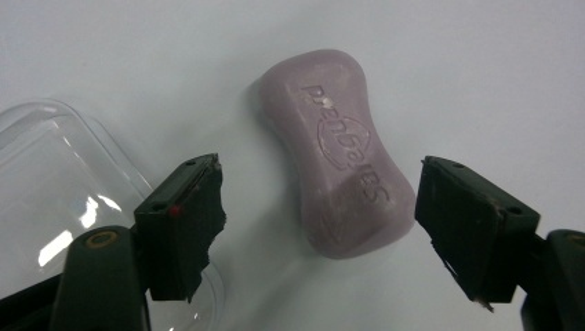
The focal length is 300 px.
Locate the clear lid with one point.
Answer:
[62,179]

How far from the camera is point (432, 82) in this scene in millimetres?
165

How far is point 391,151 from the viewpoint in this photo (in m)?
0.156

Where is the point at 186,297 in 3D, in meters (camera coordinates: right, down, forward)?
(-0.026, 0.032, 0.073)

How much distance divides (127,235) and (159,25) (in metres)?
0.134

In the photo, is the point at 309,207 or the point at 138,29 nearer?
the point at 309,207

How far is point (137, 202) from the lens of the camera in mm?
143

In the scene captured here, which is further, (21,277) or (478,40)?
(478,40)

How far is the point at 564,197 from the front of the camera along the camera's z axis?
0.159m

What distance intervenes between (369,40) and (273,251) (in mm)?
125

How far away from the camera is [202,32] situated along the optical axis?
160 mm

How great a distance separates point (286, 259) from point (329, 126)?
0.220 ft

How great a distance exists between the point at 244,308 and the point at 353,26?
0.516ft

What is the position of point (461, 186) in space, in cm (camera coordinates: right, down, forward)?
(4.5, 0.6, 7.9)

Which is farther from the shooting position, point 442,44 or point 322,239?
point 442,44

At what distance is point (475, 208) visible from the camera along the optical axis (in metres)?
0.074

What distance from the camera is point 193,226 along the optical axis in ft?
0.256

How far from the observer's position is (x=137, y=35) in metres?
0.158
